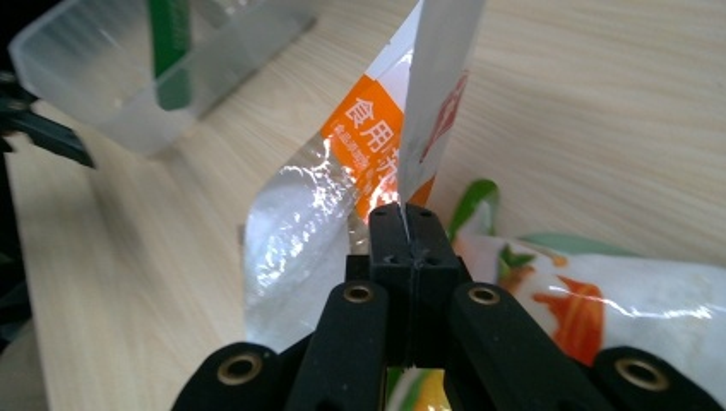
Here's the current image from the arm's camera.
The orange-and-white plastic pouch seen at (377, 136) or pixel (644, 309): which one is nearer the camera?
Pixel (644, 309)

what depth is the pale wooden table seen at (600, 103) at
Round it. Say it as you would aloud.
Twenty-one centimetres

